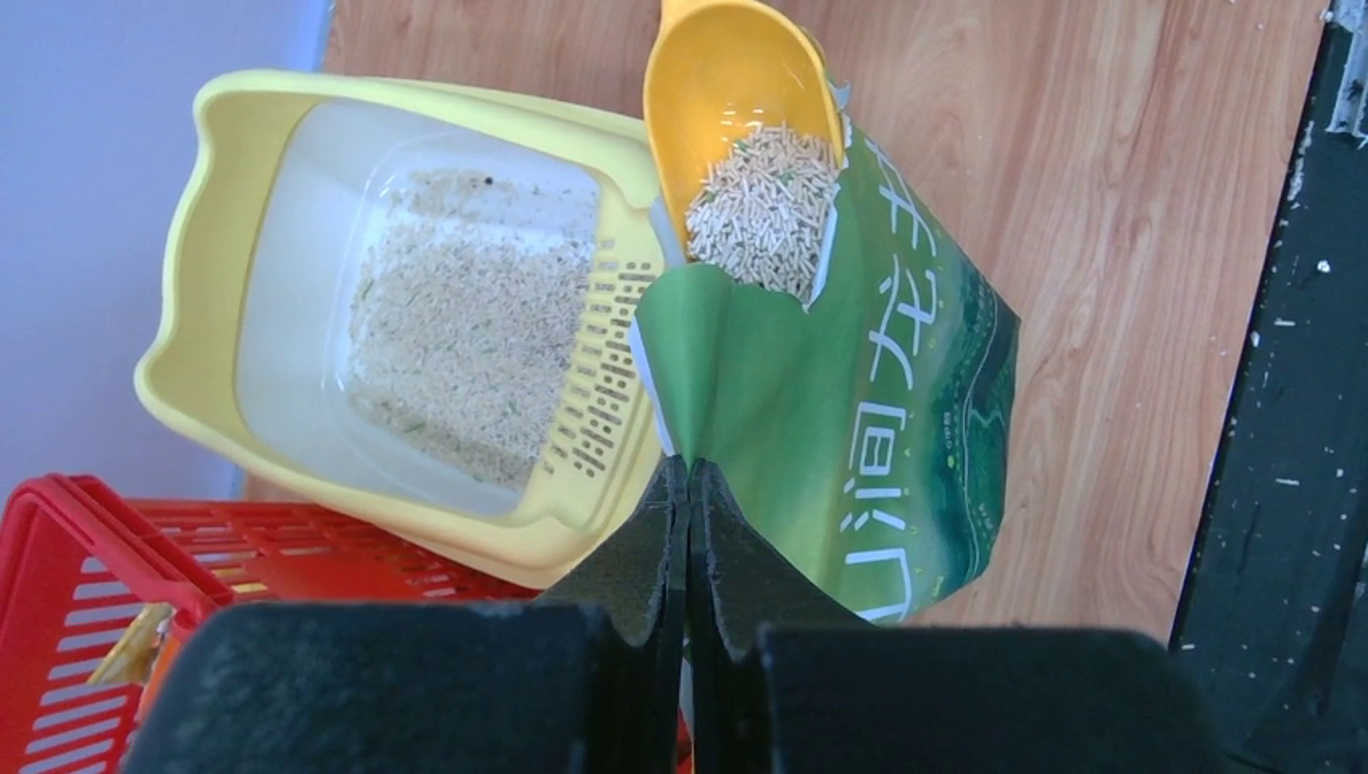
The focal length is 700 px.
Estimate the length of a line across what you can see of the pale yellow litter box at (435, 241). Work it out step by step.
Actual size ~ 25.4 cm
Opposite edges: (373, 523), (469, 89)
Size in pixels = sqrt((469 - 373)**2 + (523 - 89)**2) = 444 px
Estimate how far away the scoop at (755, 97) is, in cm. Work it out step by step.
Actual size ~ 5.6 cm
Opposite edges: (648, 129), (824, 77)
Size in pixels = sqrt((824 - 648)**2 + (129 - 77)**2) = 184 px
Distance = focal length * actual size / size in pixels = 700 * 5.6 / 184 = 21.3 cm
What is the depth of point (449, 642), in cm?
3.2
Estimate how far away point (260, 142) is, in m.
0.473
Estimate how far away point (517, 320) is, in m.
0.514
